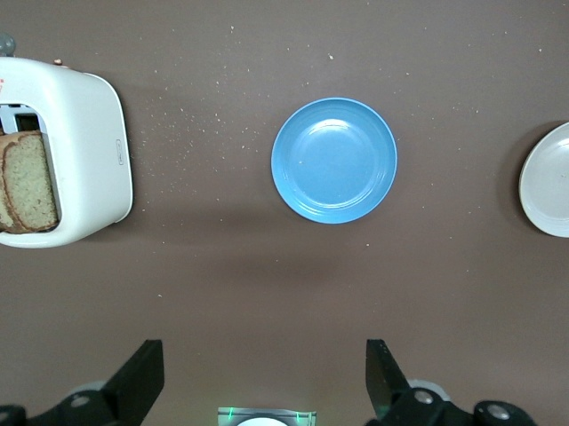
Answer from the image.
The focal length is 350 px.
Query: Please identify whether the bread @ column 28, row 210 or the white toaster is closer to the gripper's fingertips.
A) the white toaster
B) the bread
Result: B
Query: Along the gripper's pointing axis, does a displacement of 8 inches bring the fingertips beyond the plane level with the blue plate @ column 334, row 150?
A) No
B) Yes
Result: A
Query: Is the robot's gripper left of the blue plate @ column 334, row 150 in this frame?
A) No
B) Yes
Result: B
